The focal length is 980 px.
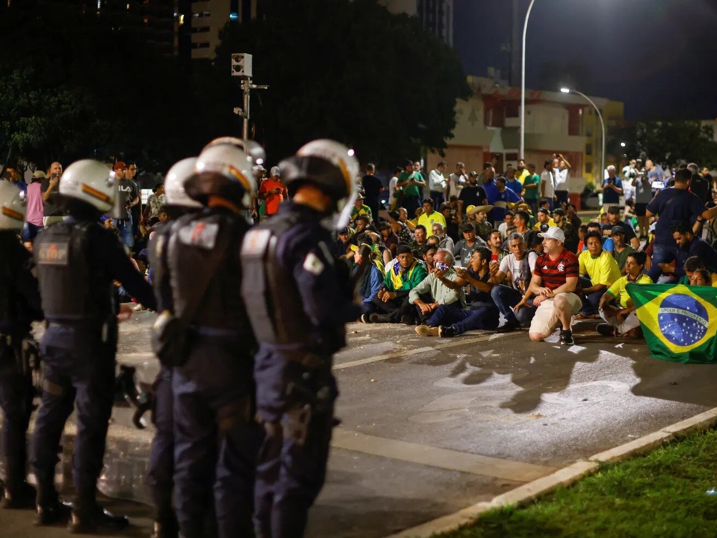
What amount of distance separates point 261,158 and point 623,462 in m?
5.09

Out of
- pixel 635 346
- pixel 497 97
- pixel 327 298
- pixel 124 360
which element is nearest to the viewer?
pixel 327 298

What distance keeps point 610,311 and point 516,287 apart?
52.2 inches

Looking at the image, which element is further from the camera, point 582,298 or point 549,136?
point 549,136

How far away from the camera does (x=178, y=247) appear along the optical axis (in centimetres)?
461

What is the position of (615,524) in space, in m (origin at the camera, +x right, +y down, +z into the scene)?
(1.41, 1.40, 5.37)

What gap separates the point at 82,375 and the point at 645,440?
157 inches

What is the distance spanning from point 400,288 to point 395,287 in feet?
0.25

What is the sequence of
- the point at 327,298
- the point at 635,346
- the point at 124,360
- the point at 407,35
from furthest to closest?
the point at 407,35 → the point at 635,346 → the point at 124,360 → the point at 327,298

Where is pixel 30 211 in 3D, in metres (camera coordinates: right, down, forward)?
(-5.54, -0.97, 16.48)

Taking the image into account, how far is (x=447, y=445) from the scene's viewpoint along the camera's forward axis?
23.2 feet

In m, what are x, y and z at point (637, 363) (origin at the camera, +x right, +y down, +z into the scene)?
(2.88, 0.98, 10.15)

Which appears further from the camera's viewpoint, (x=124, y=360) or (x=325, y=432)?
(x=124, y=360)

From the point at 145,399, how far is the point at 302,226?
5.82 feet

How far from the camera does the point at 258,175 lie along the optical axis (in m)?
17.1

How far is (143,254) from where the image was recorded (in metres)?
15.0

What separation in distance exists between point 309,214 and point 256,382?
2.63ft

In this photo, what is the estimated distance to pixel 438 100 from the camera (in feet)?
139

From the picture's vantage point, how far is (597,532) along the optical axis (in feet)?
17.3

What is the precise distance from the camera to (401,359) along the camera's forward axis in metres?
10.5

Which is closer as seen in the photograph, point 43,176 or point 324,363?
point 324,363

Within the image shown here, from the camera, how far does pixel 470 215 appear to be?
18.9 meters

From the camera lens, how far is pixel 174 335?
14.9ft
